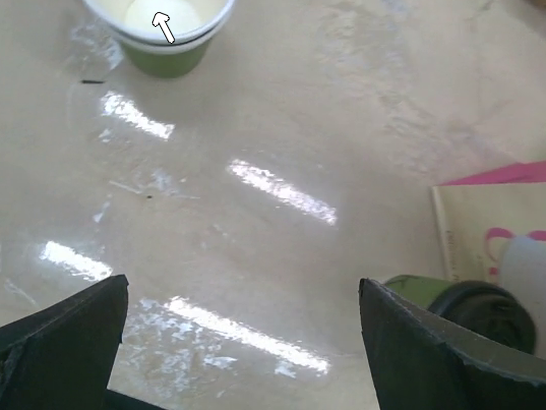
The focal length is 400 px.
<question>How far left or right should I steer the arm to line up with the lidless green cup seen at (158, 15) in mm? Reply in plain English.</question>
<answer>Looks like 70mm left.</answer>
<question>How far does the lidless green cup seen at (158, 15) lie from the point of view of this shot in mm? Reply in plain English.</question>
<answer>The depth is 297mm.</answer>
